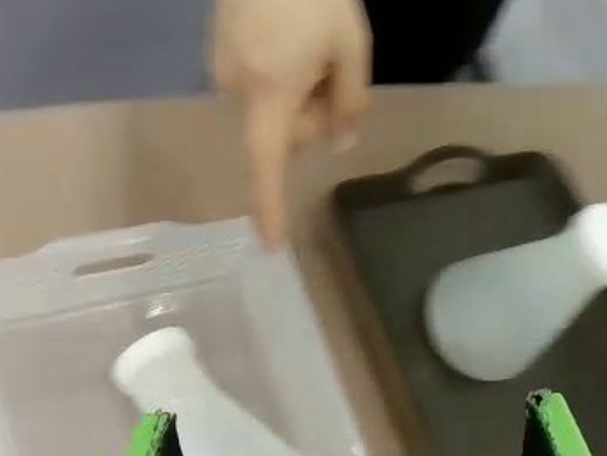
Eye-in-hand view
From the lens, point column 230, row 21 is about 31.3 centimeters away.
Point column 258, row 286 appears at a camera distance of 42.5 centimeters.
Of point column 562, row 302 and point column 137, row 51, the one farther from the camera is point column 137, row 51.
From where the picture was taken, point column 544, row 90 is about 72.5 centimeters away.
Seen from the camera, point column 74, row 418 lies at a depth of 37.6 centimeters.
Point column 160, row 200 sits 47.2 centimeters from the camera.
